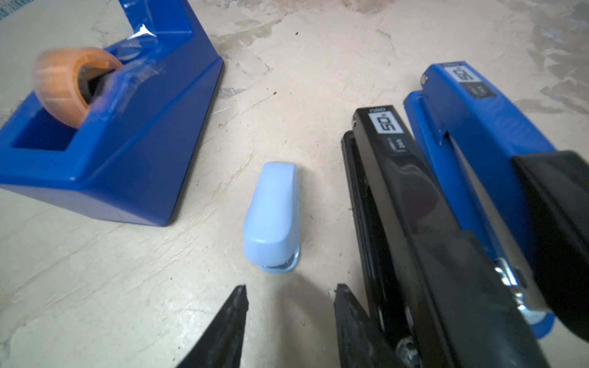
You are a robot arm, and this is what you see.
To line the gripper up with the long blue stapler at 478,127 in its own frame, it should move 10 centimeters to the right and 6 centimeters up.
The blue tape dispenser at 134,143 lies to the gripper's left.
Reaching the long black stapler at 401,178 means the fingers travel 5 centimeters to the right, 4 centimeters up and 3 centimeters forward.
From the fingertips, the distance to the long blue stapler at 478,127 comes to 13 centimeters.
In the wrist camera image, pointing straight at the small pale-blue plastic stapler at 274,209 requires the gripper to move up.
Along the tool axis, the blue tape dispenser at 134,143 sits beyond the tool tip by 4 centimeters.
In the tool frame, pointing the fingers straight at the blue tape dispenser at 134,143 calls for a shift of 8 centimeters to the left and 6 centimeters up.
